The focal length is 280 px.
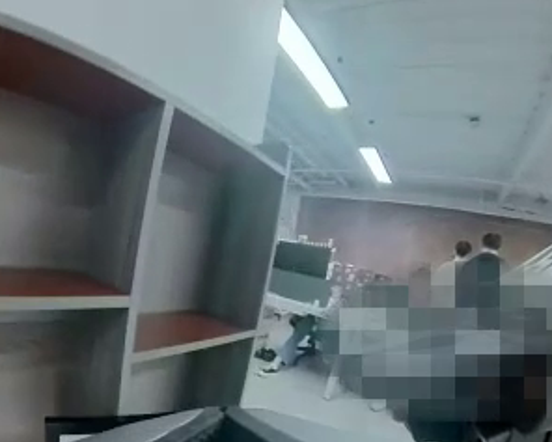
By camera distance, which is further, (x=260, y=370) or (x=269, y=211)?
(x=260, y=370)

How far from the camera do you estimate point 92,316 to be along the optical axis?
0.920ft

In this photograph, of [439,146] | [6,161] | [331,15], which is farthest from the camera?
[439,146]

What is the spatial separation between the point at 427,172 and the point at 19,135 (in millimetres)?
5054

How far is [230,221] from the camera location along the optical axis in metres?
0.53

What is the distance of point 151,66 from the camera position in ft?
1.26

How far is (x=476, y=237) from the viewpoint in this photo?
14.335ft

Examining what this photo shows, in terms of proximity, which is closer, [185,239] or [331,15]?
[185,239]

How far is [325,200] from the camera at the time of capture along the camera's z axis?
18.834ft

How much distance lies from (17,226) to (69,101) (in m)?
0.16

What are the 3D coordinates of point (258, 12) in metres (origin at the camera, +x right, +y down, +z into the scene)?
(-0.022, -0.493, 0.604)

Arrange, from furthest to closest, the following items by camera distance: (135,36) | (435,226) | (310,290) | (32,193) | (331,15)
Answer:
1. (435,226)
2. (310,290)
3. (331,15)
4. (135,36)
5. (32,193)

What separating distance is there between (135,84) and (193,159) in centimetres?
22.6

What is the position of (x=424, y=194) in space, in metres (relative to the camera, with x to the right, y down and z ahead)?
(2.591, -0.497, 4.862)

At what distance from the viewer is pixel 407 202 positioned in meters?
4.97

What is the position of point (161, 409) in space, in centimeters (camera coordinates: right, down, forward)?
(-21.2, 36.5, 43.6)

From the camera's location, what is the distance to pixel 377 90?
2.76 meters

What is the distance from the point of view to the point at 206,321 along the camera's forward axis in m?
0.44

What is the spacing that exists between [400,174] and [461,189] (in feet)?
3.58

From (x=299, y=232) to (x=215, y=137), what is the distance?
5550 millimetres

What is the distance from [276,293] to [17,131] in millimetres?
2610

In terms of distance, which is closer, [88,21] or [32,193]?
[32,193]

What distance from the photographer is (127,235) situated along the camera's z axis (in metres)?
0.26
